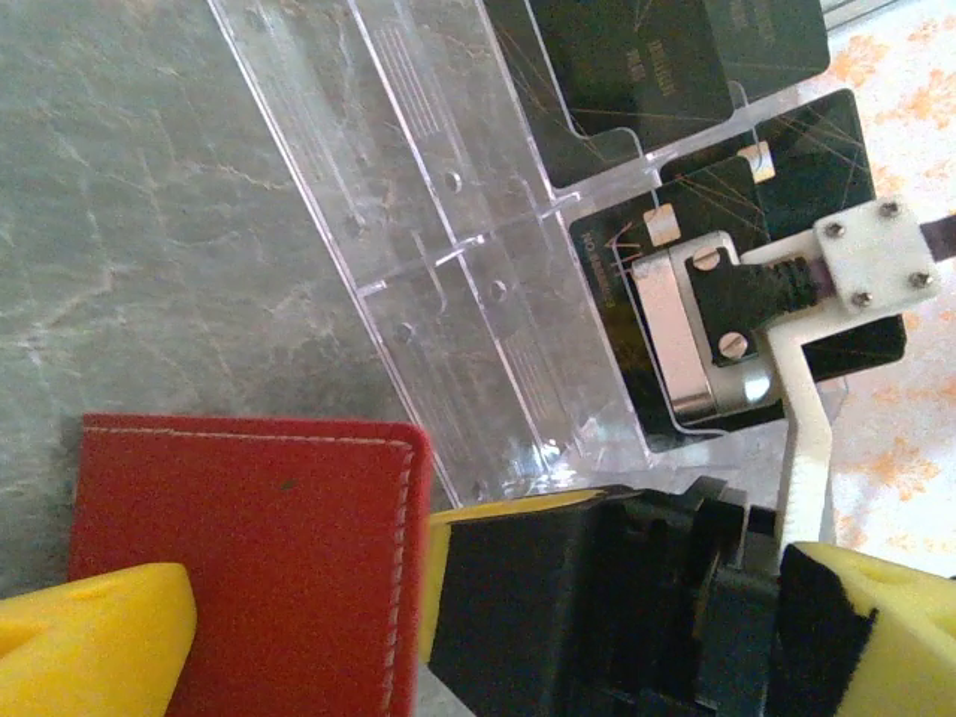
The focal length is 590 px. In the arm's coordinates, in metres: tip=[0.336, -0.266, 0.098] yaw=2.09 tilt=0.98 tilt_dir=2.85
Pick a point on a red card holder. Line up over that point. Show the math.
Red card holder: pixel (290, 519)
Where the gripper would land: (243, 532)
Offset right in the picture ≈ -0.020 m, ignoring height (the point only appears right of the landing spot because of the viewpoint)
Offset up in the picture ≈ 0.009 m
Picture right, in the arm's axes = (cos(yaw), sin(yaw)) = (cos(2.09), sin(2.09)) = (-0.496, 0.868)
Picture up, in the arm's axes = (-sin(yaw), cos(yaw)) = (-0.868, -0.496)
Move = offset right × picture right + offset up × picture up = -0.020 × (-0.496, 0.868) + 0.009 × (-0.868, -0.496) = (0.002, -0.022) m
Goal = tip + move = (0.336, -0.266) + (0.002, -0.022) = (0.338, -0.288) m
Distance to move = √(0.002² + (-0.022)²) = 0.022 m
Lined up before the move (within 0.02 m)? 0.022 ≥ 0.02, so no
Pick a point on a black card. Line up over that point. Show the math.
Black card: pixel (771, 41)
Where the gripper would land: (243, 532)
Offset right in the picture ≈ 0.096 m
Offset up in the picture ≈ 0.133 m
Picture right, in the arm's axes = (cos(yaw), sin(yaw)) = (cos(2.09), sin(2.09)) = (-0.496, 0.868)
Picture up, in the arm's axes = (-sin(yaw), cos(yaw)) = (-0.868, -0.496)
Move = offset right × picture right + offset up × picture up = 0.096 × (-0.496, 0.868) + 0.133 × (-0.868, -0.496) = (-0.163, 0.017) m
Goal = tip + move = (0.336, -0.266) + (-0.163, 0.017) = (0.173, -0.249) m
Distance to move = √((-0.163)² + 0.017²) = 0.164 m
Lined up before the move (within 0.02 m)? 0.164 ≥ 0.02, so no
